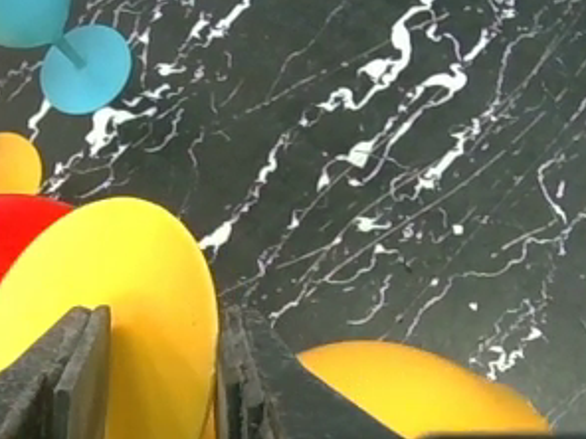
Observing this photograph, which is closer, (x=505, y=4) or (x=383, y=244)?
(x=383, y=244)

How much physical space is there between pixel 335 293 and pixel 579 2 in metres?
0.24

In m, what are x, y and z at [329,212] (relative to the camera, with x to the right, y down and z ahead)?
(0.022, -0.004, 0.511)

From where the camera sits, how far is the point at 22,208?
0.27m

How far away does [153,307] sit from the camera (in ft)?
0.49

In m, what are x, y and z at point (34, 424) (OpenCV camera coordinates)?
(-0.030, 0.024, 0.087)

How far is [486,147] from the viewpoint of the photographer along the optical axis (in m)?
0.51

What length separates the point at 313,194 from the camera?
20.36 inches

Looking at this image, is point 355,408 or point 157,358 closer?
point 355,408

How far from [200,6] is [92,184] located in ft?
0.51

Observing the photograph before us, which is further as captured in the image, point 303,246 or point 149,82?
point 149,82

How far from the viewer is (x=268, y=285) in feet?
1.65

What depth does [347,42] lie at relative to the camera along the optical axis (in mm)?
545

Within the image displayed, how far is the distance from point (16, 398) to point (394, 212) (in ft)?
1.40

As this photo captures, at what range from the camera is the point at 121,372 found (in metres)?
0.15

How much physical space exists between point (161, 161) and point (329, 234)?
0.13 metres

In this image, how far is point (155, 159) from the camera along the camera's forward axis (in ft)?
1.79

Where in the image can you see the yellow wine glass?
(111, 275)
